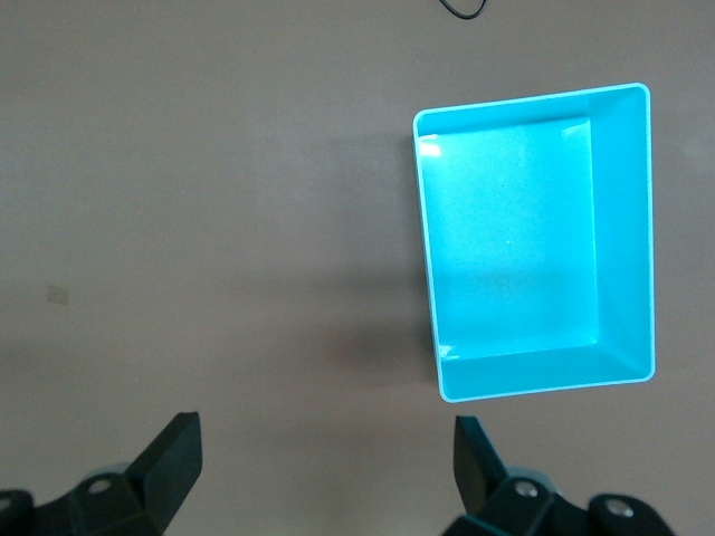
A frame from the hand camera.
### Taking 20cm as the threshold, is pixel [350, 448] beyond it from the camera? Answer in JSON.
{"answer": true}

### Estimate the real-world distance between pixel [442, 193] and pixel [534, 471]. I need it in centimeters. Answer in JSON.
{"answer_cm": 41.2}

### How far is pixel [585, 212] from me, looking through this camera? I need it in centimeters. Answer in JSON.
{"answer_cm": 54.8}

### how far away is pixel [267, 41] from the camera in this shot
I need it in centimeters. Answer in JSON.
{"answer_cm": 52.4}

